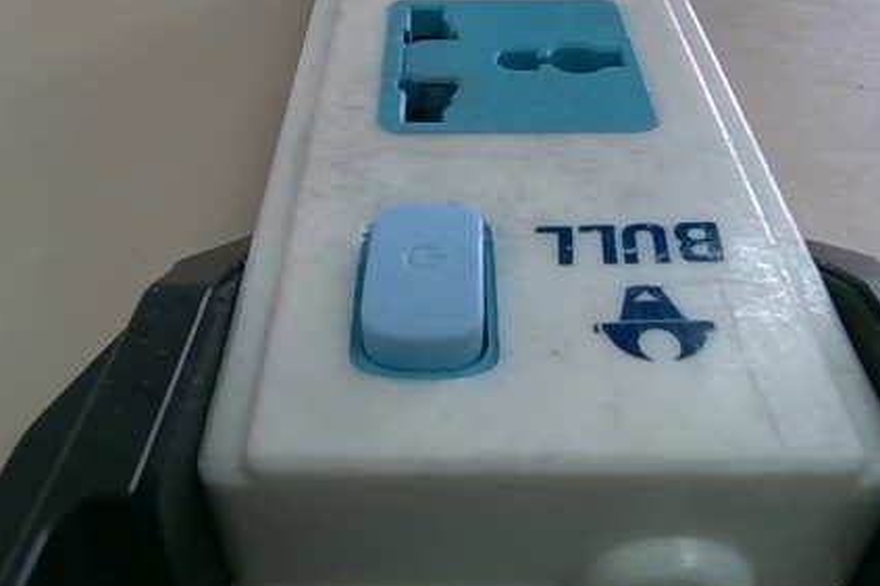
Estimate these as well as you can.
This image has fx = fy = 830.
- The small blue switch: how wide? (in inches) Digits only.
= 0.4
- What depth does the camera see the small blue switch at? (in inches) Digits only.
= 2.7
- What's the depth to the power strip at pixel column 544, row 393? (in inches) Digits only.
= 2.6
